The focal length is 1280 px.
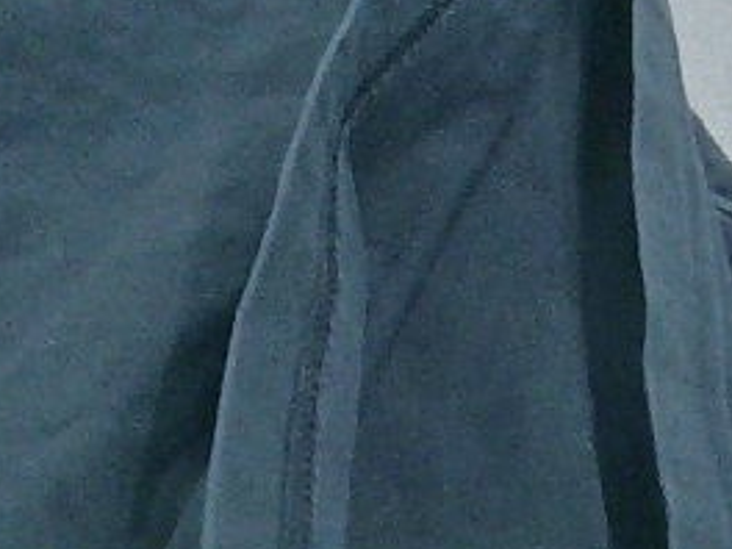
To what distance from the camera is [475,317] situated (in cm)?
26.8

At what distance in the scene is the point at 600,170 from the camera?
0.282m

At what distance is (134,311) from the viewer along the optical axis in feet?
0.870

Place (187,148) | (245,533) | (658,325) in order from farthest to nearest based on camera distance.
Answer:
(187,148)
(658,325)
(245,533)

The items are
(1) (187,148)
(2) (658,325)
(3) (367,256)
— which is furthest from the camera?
(1) (187,148)

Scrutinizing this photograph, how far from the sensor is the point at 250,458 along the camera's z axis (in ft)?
0.760

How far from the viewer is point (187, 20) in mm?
314

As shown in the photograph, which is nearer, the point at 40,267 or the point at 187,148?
the point at 40,267

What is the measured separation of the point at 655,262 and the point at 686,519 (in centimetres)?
5.2

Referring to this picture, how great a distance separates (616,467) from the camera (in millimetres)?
246

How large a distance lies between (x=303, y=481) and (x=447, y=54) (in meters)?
0.105

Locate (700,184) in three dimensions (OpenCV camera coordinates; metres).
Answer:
(0.070, -0.019, 0.270)

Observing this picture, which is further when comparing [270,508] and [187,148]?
[187,148]

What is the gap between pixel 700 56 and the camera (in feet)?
1.061

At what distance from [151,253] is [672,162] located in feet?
0.364

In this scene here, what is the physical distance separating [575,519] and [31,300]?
0.390ft

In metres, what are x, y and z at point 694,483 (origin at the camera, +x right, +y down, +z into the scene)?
(0.061, 0.039, 0.233)

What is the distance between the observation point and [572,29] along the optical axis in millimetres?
299

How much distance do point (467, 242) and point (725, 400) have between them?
0.215 feet

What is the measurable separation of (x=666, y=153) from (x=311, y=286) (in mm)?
80

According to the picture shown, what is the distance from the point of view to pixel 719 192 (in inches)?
11.36

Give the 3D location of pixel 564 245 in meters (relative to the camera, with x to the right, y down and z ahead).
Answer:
(0.042, -0.006, 0.275)

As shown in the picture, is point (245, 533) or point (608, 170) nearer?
point (245, 533)
